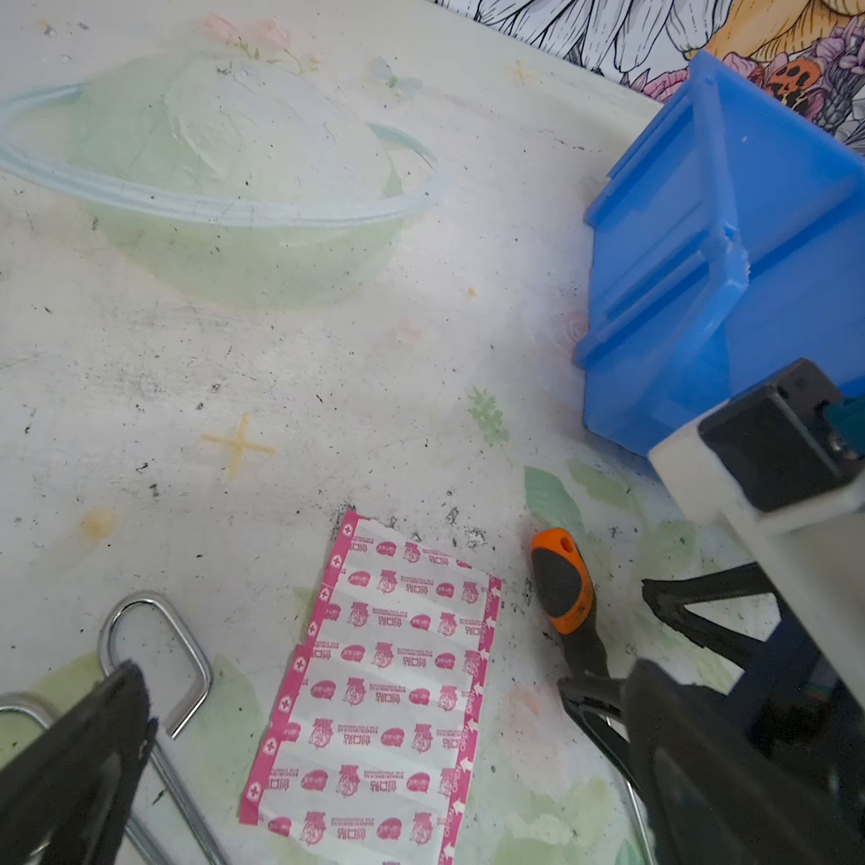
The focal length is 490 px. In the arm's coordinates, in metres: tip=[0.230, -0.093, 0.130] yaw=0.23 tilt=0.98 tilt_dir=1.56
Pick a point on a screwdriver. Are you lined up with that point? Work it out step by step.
Screwdriver: at (558, 563)
Where the gripper would land, going straight down: (288, 691)
Gap right in the picture ≈ 0.124 m
Gap up in the picture ≈ 0.050 m
Picture right, in the arm's axes = (cos(yaw), sin(yaw)) = (cos(0.23), sin(0.23)) = (0.974, 0.228)
Picture up, in the arm's axes = (-sin(yaw), cos(yaw)) = (-0.228, 0.974)
Move = gap right × picture right + gap up × picture up = 0.124 × (0.974, 0.228) + 0.050 × (-0.228, 0.974) = (0.109, 0.077) m
Target = tip + move = (0.230, -0.093) + (0.109, 0.077) = (0.339, -0.016) m
Length of the move = √(0.109² + 0.077²) = 0.133 m
Lined up (within 0.02 m)? 0.133 ≥ 0.02, so no
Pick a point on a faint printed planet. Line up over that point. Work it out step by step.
Faint printed planet: at (236, 182)
Where the gripper would land, going straight down: (288, 691)
Gap right in the picture ≈ -0.055 m
Gap up in the picture ≈ 0.258 m
Picture right, in the arm's axes = (cos(yaw), sin(yaw)) = (cos(0.23), sin(0.23)) = (0.974, 0.228)
Picture up, in the arm's axes = (-sin(yaw), cos(yaw)) = (-0.228, 0.974)
Move = gap right × picture right + gap up × picture up = -0.055 × (0.974, 0.228) + 0.258 × (-0.228, 0.974) = (-0.112, 0.239) m
Target = tip + move = (0.230, -0.093) + (-0.112, 0.239) = (0.118, 0.146) m
Length of the move = √((-0.112)² + 0.239²) = 0.264 m
Already lined up (within 0.02 m)? 0.264 ≥ 0.02, so no
